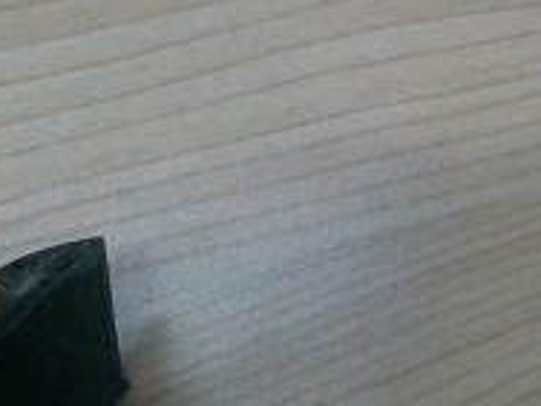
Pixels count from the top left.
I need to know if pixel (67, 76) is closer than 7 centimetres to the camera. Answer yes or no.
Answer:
no
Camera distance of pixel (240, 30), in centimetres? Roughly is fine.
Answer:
around 13 centimetres
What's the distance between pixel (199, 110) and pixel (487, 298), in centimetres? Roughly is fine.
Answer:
around 6 centimetres
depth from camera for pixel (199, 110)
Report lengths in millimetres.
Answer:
around 122 millimetres
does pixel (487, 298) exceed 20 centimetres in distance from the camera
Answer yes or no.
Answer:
no
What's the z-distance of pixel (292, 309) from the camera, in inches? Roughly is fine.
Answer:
around 4 inches
